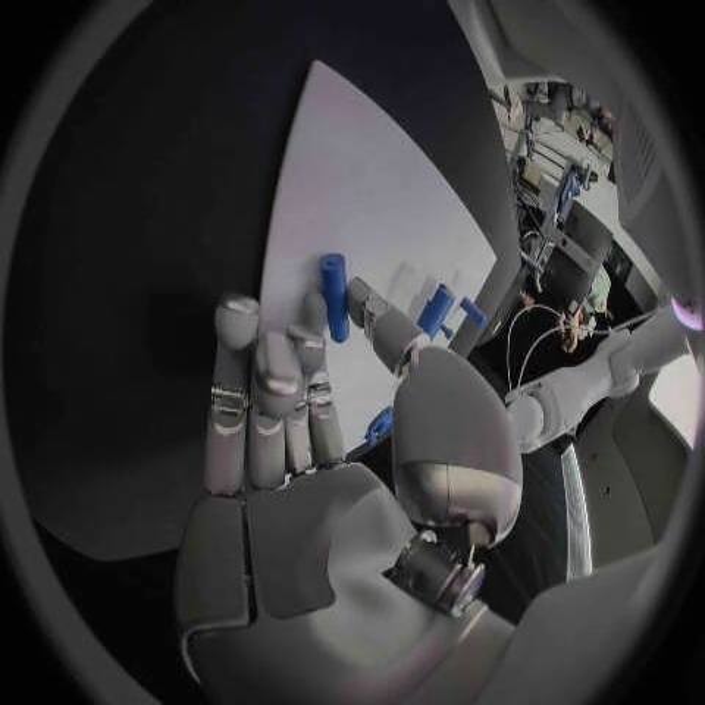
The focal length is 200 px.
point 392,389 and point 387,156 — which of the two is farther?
point 392,389

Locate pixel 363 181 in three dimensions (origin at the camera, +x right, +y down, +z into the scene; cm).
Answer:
(0.9, -7.7, 9.5)

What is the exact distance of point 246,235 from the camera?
8.4 cm

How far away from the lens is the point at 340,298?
122mm

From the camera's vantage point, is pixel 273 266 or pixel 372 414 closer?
pixel 273 266

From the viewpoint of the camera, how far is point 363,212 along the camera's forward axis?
0.107m

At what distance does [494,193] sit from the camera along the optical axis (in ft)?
0.565

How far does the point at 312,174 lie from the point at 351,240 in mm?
42

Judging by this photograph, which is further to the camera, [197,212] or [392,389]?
[392,389]

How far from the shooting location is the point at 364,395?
0.262 metres

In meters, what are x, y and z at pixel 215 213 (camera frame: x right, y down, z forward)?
(-0.060, -0.051, 0.070)

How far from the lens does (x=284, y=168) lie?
0.238 feet

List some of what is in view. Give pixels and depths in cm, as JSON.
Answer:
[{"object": "small blue peg", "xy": [334, 294], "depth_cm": 11.9}]

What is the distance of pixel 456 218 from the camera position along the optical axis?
0.157 m

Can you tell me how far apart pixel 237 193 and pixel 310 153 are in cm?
3.7

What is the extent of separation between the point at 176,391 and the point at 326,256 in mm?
123

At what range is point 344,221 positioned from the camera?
0.105m
